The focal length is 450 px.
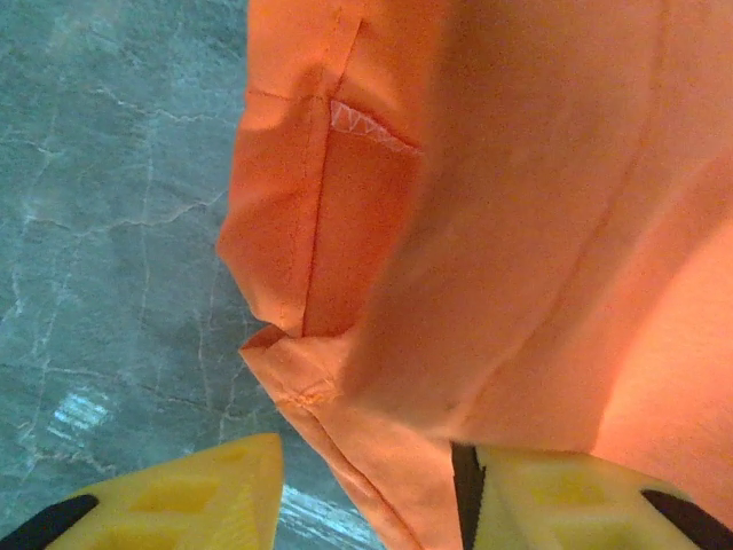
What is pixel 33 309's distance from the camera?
0.348 ft

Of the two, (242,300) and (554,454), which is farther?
(242,300)

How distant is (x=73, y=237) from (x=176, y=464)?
64 millimetres

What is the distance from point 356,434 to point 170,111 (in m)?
0.09

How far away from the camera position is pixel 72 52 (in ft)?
0.34

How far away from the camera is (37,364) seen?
0.11m

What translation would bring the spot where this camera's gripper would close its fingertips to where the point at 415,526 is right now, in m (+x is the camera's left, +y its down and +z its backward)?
(-0.012, 0.027, -0.017)

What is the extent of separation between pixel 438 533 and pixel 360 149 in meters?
0.10

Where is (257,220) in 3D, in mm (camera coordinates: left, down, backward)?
(23, -12, -99)

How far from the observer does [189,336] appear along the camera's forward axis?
0.11 meters

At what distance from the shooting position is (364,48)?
99 mm

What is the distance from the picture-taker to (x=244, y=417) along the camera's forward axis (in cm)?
11.7

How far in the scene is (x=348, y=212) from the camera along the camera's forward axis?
101mm

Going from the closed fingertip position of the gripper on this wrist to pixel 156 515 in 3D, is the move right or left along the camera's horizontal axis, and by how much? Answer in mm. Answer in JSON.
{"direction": "left", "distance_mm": 29}

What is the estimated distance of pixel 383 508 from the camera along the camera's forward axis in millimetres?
110

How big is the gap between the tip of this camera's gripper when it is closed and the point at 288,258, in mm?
43

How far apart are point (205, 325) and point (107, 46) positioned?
0.07 m

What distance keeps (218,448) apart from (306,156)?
2.45 inches

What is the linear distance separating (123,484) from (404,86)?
9.2 centimetres

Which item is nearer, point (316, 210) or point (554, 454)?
point (554, 454)

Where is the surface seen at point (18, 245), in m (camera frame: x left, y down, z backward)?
(0.080, -0.007, -0.104)

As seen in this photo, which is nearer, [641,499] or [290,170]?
[641,499]

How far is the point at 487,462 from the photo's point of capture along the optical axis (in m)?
0.07

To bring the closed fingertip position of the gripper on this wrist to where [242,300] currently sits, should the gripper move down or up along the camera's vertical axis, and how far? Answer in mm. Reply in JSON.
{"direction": "up", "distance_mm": 28}

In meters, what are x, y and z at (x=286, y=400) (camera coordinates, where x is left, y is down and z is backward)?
(0.017, 0.029, -0.104)
